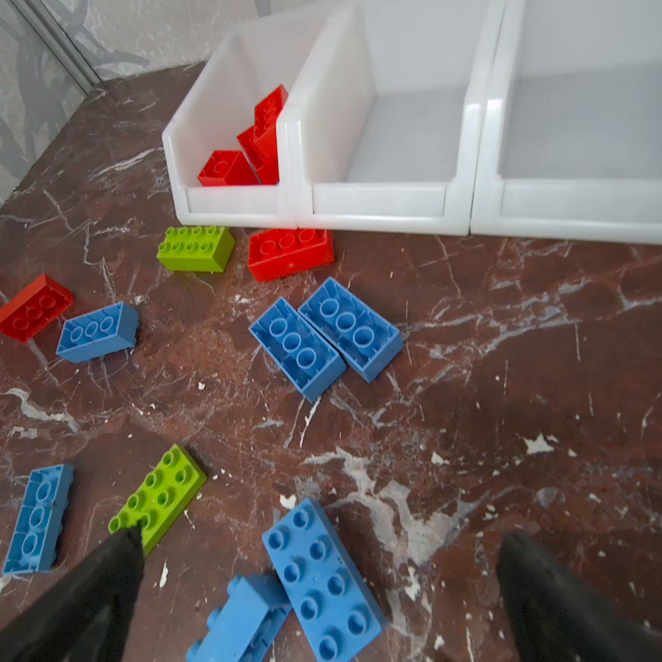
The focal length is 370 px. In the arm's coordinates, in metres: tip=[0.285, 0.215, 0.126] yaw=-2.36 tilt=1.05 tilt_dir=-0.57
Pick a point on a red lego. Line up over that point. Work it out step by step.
Red lego: at (39, 304)
Going straight down, the gripper lands at: (390, 559)
Error right in the picture ≈ -0.316 m
Error up in the picture ≈ 0.207 m
Picture right, in the arm's axes = (cos(yaw), sin(yaw)) = (cos(-2.36), sin(-2.36)) = (-0.710, -0.704)
Picture up, in the arm's axes = (-sin(yaw), cos(yaw)) = (0.704, -0.710)
Move = error right × picture right + error up × picture up = -0.316 × (-0.710, -0.704) + 0.207 × (0.704, -0.710) = (0.370, 0.075) m
Goal = tip + move = (0.285, 0.215) + (0.370, 0.075) = (0.655, 0.290) m
Length of the move = √(0.370² + 0.075²) = 0.378 m
Lined up before moving (within 0.02 m)? 0.378 ≥ 0.02, so no
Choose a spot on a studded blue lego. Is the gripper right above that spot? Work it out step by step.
Studded blue lego: at (341, 617)
Going straight down, the gripper lands at: (390, 559)
Error right in the picture ≈ -0.021 m
Error up in the picture ≈ -0.021 m
Picture right, in the arm's axes = (cos(yaw), sin(yaw)) = (cos(-2.36), sin(-2.36)) = (-0.710, -0.704)
Picture up, in the arm's axes = (-sin(yaw), cos(yaw)) = (0.704, -0.710)
Move = error right × picture right + error up × picture up = -0.021 × (-0.710, -0.704) + (-0.021) × (0.704, -0.710) = (0.000, 0.030) m
Goal = tip + move = (0.285, 0.215) + (0.000, 0.030) = (0.285, 0.245) m
Length of the move = √(0.000² + 0.030²) = 0.030 m
Lined up (within 0.02 m)? 0.030 ≥ 0.02, so no
